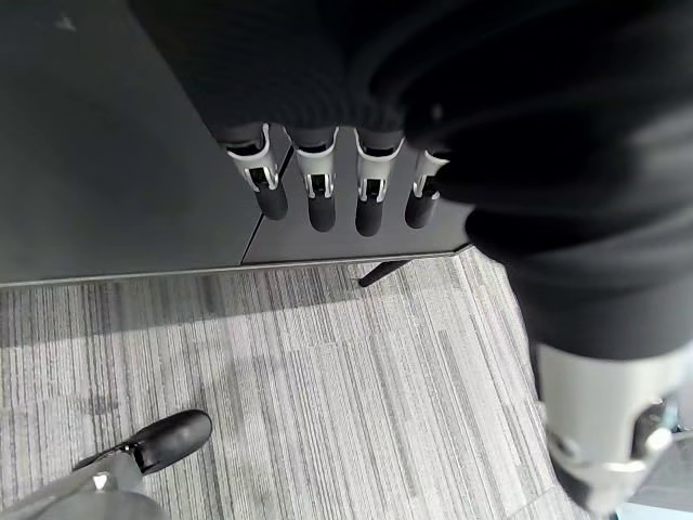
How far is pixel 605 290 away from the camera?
2.58 inches

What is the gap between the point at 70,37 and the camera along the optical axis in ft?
0.471

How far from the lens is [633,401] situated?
0.076 m

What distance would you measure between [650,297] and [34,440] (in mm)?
715

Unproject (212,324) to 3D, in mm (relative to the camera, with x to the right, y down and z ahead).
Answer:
(-272, 87, 654)

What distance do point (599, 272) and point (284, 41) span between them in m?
0.072

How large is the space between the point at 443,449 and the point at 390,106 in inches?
33.29

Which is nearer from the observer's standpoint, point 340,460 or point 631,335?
point 631,335

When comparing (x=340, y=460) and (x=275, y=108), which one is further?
(x=340, y=460)

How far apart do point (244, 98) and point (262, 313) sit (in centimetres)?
65.1

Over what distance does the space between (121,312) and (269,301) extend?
0.843 ft

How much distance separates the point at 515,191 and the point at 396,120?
2.8 cm

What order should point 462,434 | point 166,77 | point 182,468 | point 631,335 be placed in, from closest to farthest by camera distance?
point 631,335 < point 166,77 < point 182,468 < point 462,434

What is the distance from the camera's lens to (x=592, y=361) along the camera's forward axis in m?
0.075

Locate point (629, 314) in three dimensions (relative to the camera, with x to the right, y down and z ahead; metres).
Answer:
(0.053, 0.007, 0.066)

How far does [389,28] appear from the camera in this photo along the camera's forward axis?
5.4 cm

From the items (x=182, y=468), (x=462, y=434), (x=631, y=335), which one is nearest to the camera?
(x=631, y=335)

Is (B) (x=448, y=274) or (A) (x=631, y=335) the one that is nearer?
(A) (x=631, y=335)

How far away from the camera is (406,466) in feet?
2.376

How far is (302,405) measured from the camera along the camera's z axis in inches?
26.24

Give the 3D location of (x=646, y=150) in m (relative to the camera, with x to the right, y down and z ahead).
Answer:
(0.042, -0.019, 0.049)

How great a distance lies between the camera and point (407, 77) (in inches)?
2.37

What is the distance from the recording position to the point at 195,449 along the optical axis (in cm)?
55.8
